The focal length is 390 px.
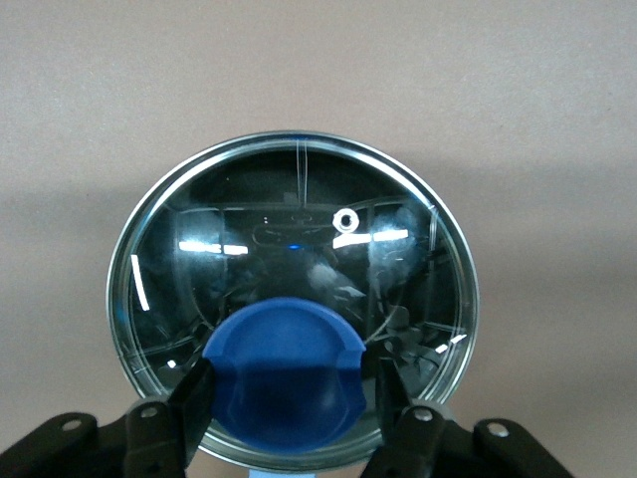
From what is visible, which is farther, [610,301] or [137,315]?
[610,301]

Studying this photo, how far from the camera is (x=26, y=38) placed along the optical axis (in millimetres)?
227

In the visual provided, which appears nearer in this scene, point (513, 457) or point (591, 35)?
point (513, 457)

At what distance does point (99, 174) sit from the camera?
0.807 feet

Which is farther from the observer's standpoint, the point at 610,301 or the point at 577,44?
the point at 610,301

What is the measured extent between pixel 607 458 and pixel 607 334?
0.108 meters

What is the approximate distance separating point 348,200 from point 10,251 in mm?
232

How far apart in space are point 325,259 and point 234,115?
0.364ft

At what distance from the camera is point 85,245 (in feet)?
0.841

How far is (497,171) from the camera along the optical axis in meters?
0.251

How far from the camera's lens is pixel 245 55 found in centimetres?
23.2

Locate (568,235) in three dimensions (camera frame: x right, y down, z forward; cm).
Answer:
(16.9, -0.5, 26.2)

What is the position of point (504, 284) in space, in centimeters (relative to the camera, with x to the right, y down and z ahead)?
(12.8, 2.9, 26.9)

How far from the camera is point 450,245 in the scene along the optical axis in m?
0.182

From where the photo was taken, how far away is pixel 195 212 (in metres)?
0.190

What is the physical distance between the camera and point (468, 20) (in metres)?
0.230

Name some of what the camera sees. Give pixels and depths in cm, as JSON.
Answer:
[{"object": "blue knob", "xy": [284, 374], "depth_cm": 14.3}]

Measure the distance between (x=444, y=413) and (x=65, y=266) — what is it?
0.844ft
